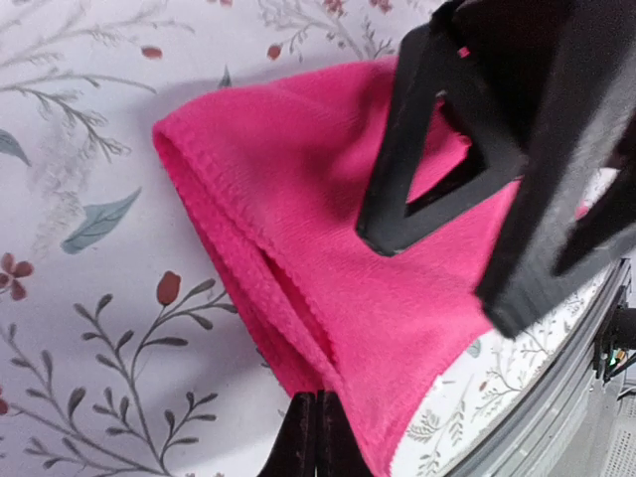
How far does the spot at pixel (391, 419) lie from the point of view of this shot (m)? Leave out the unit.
0.124
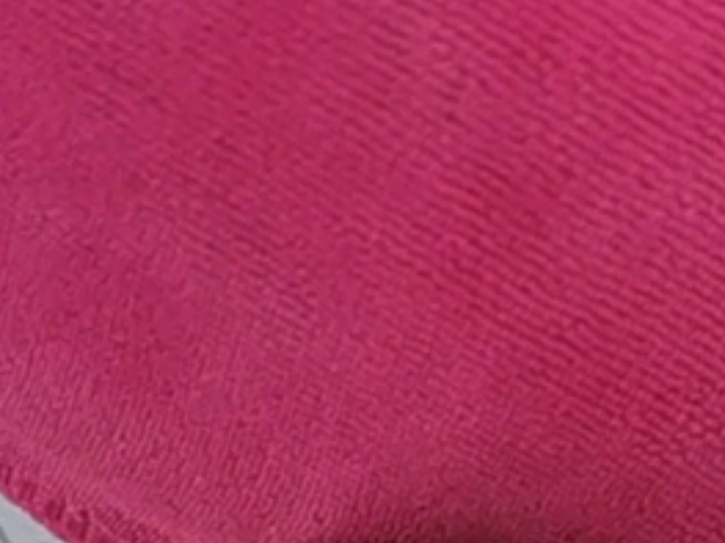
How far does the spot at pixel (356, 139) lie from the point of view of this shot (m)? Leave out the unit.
0.084
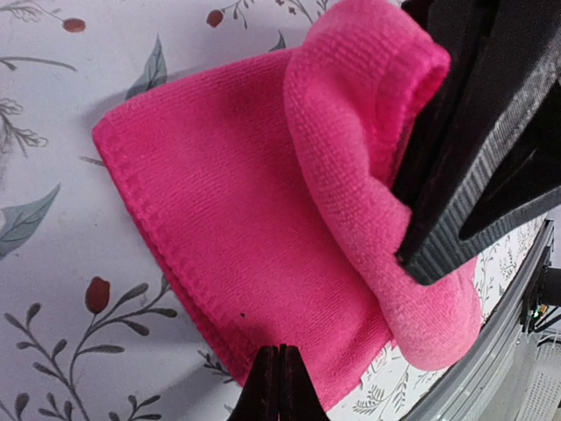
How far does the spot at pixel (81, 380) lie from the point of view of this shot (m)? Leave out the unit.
0.070
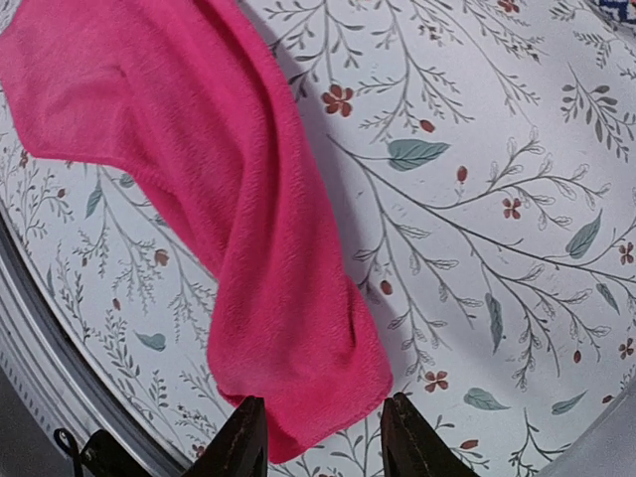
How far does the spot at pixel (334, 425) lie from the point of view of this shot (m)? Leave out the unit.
0.167
